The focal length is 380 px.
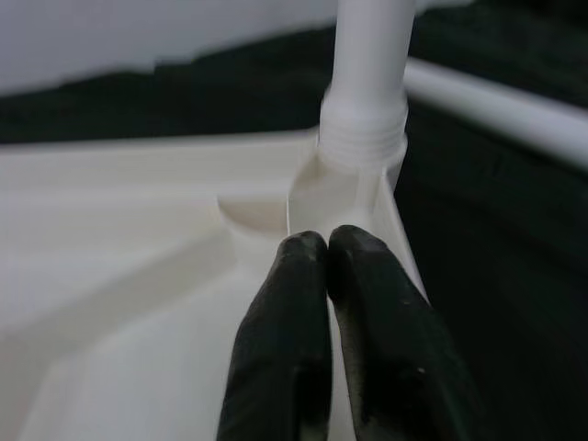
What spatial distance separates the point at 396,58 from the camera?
7.35 inches

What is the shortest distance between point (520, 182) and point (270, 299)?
0.891 ft

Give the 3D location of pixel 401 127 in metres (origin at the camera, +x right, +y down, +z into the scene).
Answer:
(0.061, -0.051, 0.212)

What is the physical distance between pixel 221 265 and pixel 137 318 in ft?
0.16

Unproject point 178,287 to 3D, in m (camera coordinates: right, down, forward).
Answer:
(-0.061, 0.036, 0.197)

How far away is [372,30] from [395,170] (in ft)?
0.26

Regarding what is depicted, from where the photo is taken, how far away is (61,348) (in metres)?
0.18

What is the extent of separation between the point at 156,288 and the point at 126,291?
1.5cm

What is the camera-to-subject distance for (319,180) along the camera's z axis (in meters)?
0.22

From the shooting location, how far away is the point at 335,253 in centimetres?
8.9

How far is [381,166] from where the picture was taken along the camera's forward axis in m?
0.21

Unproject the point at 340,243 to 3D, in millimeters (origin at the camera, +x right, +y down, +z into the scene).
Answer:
(11, 6, 87)

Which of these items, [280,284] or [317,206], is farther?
[317,206]

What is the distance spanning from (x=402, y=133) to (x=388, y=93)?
0.03 metres

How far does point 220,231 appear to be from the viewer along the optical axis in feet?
0.67

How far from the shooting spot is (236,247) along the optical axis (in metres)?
0.20

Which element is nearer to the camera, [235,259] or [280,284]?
[280,284]

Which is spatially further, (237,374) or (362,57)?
(362,57)

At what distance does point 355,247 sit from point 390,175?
0.488 feet

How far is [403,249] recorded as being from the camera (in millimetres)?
172

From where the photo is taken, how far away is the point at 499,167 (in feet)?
0.95
